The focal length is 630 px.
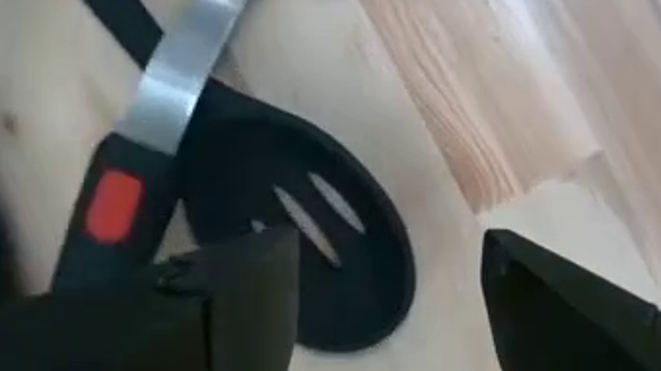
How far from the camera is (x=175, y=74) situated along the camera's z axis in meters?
0.18

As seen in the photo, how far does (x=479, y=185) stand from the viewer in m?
0.19

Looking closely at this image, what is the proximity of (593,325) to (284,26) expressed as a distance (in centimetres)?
14.7

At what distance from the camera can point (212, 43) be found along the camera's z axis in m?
0.18

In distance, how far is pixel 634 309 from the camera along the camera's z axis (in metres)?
0.07

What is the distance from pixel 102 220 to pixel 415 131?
94 millimetres

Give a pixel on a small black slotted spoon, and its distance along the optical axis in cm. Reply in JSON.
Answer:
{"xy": [362, 263], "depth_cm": 19.3}

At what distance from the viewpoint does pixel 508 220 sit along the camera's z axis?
0.19 m

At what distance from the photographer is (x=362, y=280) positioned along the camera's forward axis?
192 mm

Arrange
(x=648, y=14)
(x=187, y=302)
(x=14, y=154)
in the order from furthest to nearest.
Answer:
(x=14, y=154) → (x=648, y=14) → (x=187, y=302)

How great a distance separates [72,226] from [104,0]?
66 millimetres

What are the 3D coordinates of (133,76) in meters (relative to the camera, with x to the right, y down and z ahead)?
(-0.064, -0.035, 0.201)

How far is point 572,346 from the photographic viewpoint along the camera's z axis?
7.6 cm

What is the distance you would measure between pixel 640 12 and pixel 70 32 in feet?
0.58

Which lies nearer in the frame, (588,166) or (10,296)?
(588,166)

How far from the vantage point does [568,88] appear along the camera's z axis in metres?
0.19

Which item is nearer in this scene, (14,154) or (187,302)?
(187,302)

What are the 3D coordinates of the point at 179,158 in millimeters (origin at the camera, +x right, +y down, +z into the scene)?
(-43, -8, 178)
